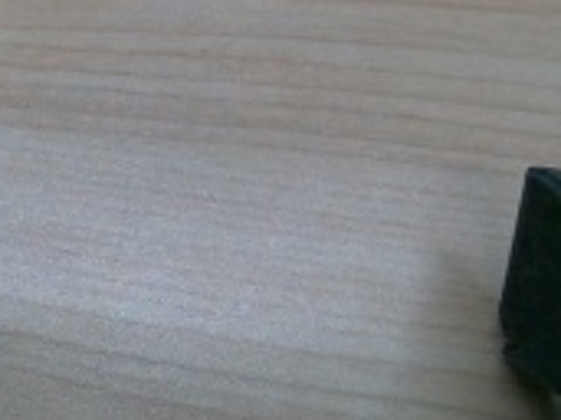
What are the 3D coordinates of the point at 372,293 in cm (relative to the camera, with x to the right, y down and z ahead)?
(1.2, 1.2, 10.8)

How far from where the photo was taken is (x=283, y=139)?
0.115 metres

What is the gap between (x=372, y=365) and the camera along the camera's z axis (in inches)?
4.08

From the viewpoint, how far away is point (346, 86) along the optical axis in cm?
12.1

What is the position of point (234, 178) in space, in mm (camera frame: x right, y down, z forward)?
(-7, -5, 111)

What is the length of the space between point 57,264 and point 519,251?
6.0 cm

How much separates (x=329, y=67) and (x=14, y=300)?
0.209ft

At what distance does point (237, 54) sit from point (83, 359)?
56 mm

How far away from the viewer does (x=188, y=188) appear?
10.9 cm

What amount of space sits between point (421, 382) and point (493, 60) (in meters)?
0.057

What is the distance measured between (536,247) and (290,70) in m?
0.051

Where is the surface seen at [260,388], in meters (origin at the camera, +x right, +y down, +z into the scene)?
(-0.003, 0.024, 0.099)

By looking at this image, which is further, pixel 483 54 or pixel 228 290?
pixel 483 54

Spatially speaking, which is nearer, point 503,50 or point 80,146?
point 80,146

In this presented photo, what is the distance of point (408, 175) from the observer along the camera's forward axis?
0.383ft

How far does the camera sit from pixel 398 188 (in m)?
0.115

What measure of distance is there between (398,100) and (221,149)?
31 mm

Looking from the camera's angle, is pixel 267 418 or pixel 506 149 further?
pixel 506 149

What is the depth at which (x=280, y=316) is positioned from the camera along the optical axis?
10.4 centimetres

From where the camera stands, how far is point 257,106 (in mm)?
117

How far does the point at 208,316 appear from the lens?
102 millimetres
